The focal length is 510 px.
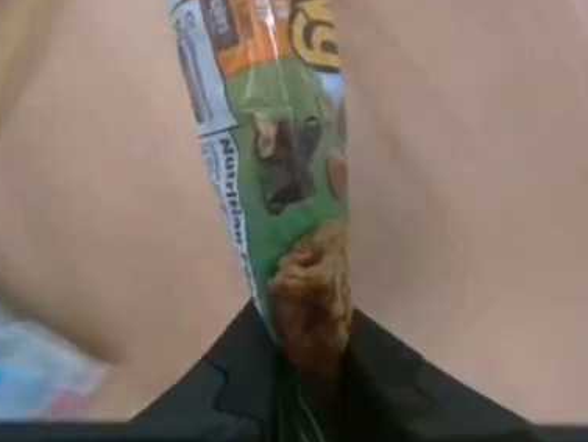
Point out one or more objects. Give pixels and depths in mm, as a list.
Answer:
- green granola bar (275, 146): 76 mm

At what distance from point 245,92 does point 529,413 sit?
0.119 metres

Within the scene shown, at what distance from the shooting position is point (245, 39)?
0.247 ft

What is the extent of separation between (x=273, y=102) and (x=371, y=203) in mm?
62

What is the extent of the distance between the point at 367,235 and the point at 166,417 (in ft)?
0.283

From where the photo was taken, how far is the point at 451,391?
0.068m

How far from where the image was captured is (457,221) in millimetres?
131

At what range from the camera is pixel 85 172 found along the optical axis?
0.133 metres

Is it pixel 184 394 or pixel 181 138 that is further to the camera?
pixel 181 138

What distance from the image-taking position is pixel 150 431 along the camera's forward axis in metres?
0.033

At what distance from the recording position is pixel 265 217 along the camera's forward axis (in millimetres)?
77

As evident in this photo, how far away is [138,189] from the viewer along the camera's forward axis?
0.134 m

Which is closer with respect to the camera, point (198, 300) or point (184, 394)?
point (184, 394)

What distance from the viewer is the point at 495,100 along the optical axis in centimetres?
12.6

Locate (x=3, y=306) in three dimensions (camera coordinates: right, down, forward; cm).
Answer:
(-8.6, 2.5, 14.1)

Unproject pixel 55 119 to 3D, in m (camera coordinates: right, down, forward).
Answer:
(-0.064, -0.027, 0.131)

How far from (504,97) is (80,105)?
0.107 meters
